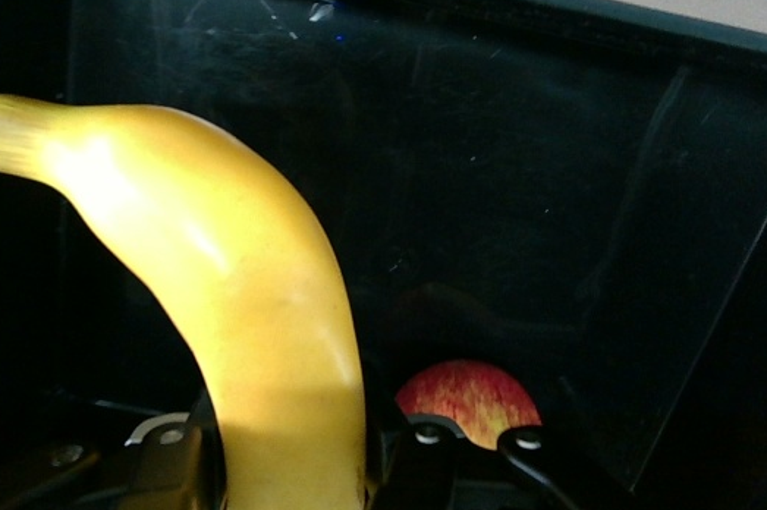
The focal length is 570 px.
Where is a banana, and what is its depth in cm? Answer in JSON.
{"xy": [228, 301], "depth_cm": 10.9}
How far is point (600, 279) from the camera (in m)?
0.256
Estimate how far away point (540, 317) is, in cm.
26.3
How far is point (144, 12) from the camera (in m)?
0.222
